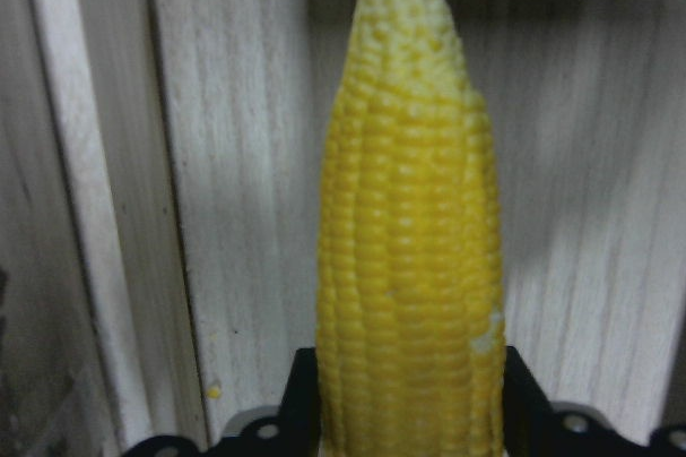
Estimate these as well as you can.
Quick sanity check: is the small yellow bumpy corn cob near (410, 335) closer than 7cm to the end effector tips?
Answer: Yes.
